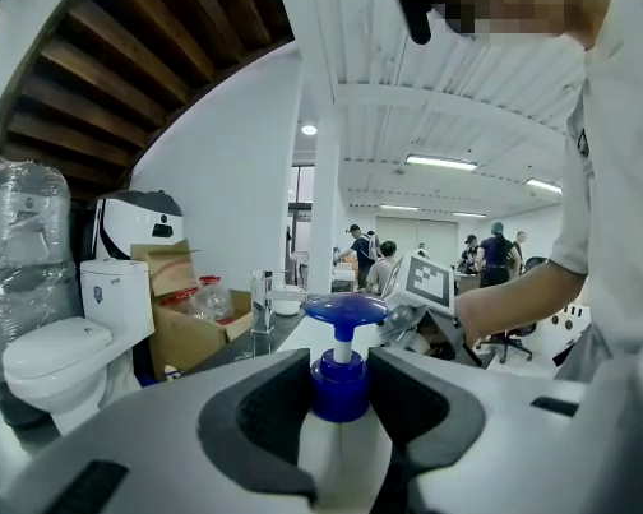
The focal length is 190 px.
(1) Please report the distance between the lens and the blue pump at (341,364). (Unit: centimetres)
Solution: 9.7 cm
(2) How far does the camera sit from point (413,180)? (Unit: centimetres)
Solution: 387.0 cm
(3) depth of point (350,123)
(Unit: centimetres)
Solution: 238.7 cm
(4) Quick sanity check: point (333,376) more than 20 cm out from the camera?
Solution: no
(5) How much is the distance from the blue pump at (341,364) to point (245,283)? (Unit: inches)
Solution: 49.6 in
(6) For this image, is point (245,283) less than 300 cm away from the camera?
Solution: yes
